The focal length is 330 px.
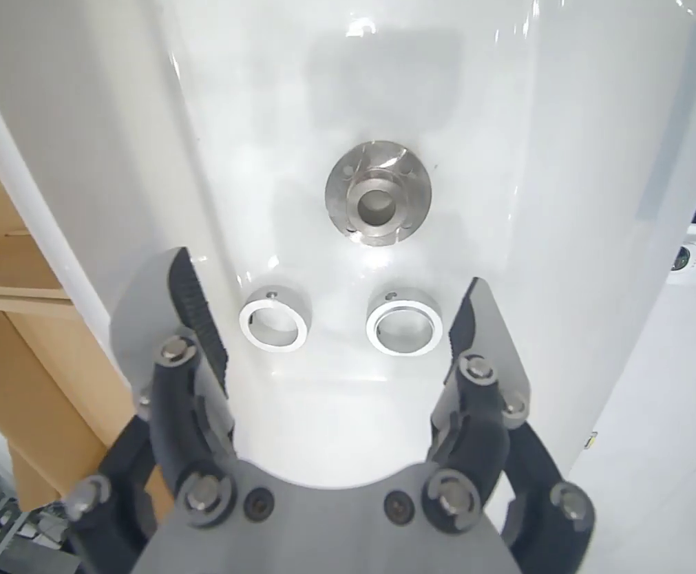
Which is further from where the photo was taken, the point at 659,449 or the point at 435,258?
the point at 659,449

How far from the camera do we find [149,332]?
8.9 centimetres

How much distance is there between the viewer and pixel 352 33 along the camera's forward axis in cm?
14.2

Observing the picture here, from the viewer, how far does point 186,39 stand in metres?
0.15

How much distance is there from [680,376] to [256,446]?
0.37 meters

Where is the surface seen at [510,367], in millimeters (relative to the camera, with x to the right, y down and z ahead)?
(45, 22, 95)

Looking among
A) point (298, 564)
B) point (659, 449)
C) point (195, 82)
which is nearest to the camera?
point (298, 564)

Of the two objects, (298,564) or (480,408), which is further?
(480,408)

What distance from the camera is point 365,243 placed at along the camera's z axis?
0.19m

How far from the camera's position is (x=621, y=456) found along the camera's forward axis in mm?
296

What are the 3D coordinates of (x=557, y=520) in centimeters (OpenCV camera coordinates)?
(4.2, 4.7, 6.6)

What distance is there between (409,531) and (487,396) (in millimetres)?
39

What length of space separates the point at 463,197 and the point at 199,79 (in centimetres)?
15.1

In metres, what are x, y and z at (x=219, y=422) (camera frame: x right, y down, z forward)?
(-0.031, 0.033, 0.079)

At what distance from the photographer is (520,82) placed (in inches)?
5.75

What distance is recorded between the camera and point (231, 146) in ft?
0.58

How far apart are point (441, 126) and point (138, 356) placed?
160 mm

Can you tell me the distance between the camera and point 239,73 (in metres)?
0.15

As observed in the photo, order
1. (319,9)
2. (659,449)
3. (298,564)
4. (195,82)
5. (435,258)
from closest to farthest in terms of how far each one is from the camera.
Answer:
(298,564) → (319,9) → (195,82) → (435,258) → (659,449)

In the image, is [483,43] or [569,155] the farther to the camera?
[569,155]

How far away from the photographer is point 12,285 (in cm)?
16.4

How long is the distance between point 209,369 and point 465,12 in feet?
0.56

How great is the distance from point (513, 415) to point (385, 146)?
132 millimetres
